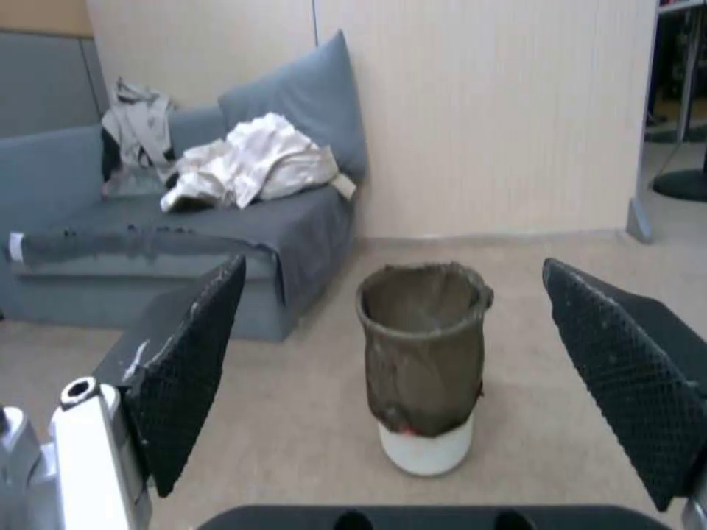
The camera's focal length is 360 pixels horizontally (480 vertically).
Q: Find the depth of the trash can at (425, 364).
A: Somewhere near 0.59 metres.
Q: Find the depth of point (641, 217).
A: Somewhere near 1.39 metres.
Q: Find the depth of point (235, 394).
A: Somewhere near 0.95 metres.
Q: Find the depth of point (679, 229).
A: Somewhere near 1.41 metres.
Q: Find the depth of point (353, 169).
A: Somewhere near 1.59 metres.
Q: Find the depth of point (144, 286).
A: Somewhere near 1.23 metres.
Q: Find the distance between point (611, 235) and the camera.
A: About 1.46 metres from the camera.
Q: Find the distance between point (567, 52) and the camera.
A: Looks like 1.36 metres.
